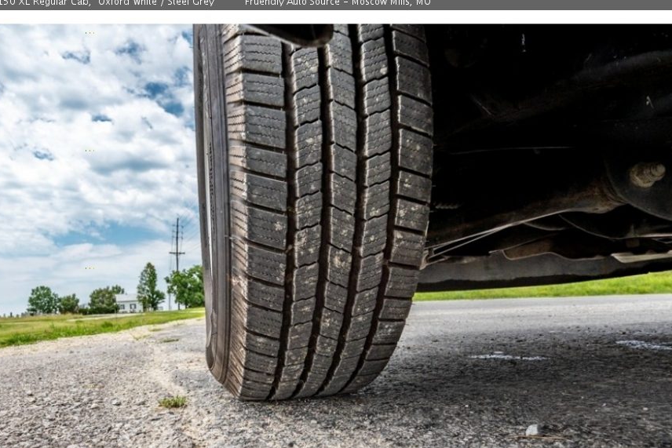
<question>If I'm looking through this camera, how far away is the tire?</question>
<answer>77.4cm</answer>
<question>What's the as-the-crow-flies distance from the tire at (310, 203) to the spot at (330, 184)?</question>
<answer>3.7cm</answer>
<question>In this picture, how far from the camera is the spot at (294, 364)?</question>
<answer>88.7cm</answer>
